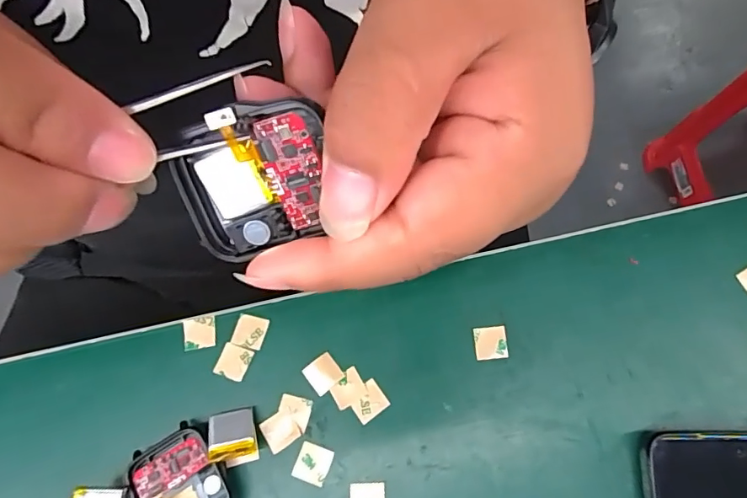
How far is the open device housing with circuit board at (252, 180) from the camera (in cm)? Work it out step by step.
Opposite edges: (242, 103), (242, 263)
Actual size ≈ 4.3 cm
Size in pixels = 263 - 103 = 160 px
Focal length ≈ 490 px
Depth = focal length * actual size / size in pixels = 490 * 4.3 / 160 = 13.2 cm
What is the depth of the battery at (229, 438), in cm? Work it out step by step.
Opposite edges: (232, 410), (232, 459)
Actual size ≈ 2.2 cm
Size in pixels = 459 - 410 = 49 px
Depth = focal length * actual size / size in pixels = 490 * 2.2 / 49 = 22.0 cm
